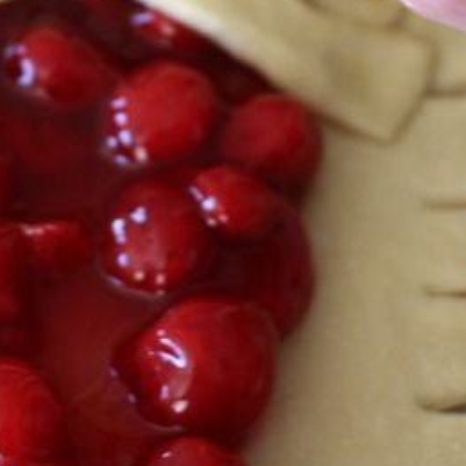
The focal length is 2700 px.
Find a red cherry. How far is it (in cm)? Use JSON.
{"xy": [205, 366], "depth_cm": 33.9}
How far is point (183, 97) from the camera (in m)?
0.360
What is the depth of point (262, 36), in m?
0.370
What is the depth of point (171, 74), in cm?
36.3
